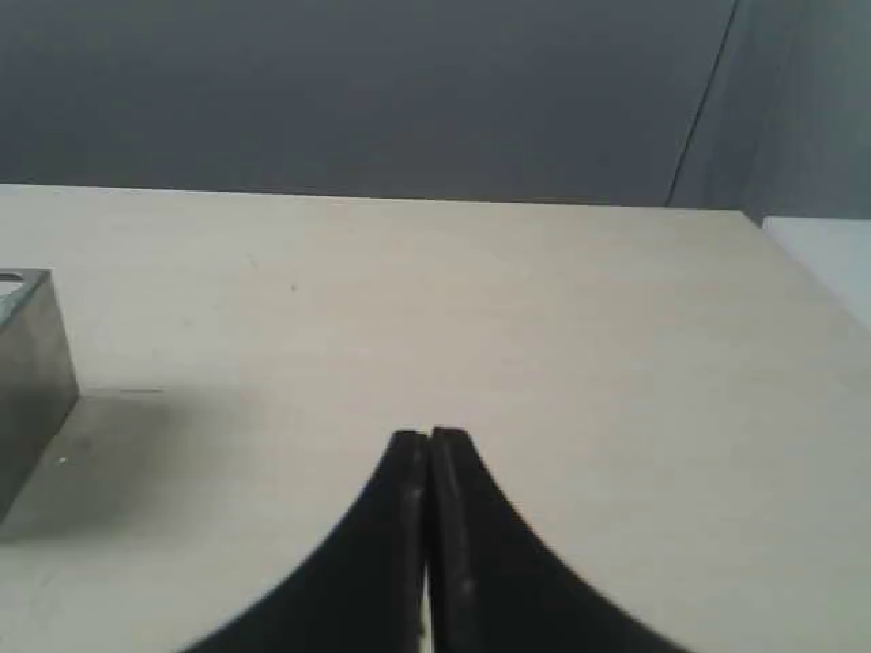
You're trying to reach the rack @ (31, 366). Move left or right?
left
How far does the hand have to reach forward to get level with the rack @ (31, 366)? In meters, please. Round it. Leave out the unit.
0.21
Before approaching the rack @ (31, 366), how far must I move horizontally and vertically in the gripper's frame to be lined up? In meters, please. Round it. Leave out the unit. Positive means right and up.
[-0.20, -0.08]
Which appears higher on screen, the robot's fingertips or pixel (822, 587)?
the robot's fingertips
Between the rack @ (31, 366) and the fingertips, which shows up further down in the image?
the fingertips
